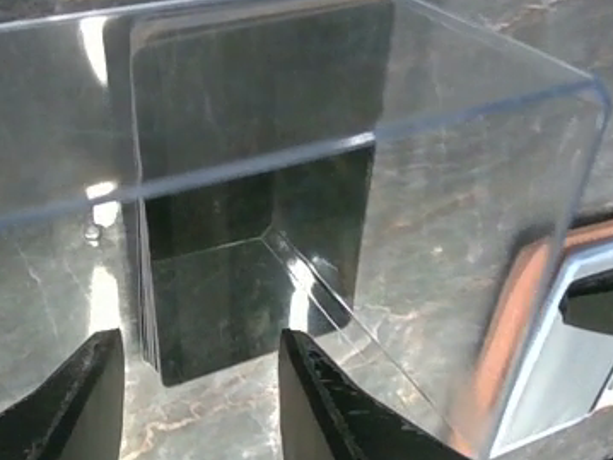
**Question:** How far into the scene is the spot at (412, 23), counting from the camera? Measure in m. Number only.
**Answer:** 0.171

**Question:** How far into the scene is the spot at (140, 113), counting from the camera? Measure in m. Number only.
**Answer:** 0.145

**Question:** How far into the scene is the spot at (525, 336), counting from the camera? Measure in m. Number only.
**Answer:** 0.264

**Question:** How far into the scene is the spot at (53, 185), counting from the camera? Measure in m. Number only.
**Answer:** 0.147

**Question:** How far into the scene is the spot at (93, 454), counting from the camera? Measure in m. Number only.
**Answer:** 0.100

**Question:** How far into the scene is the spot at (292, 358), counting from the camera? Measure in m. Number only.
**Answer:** 0.129

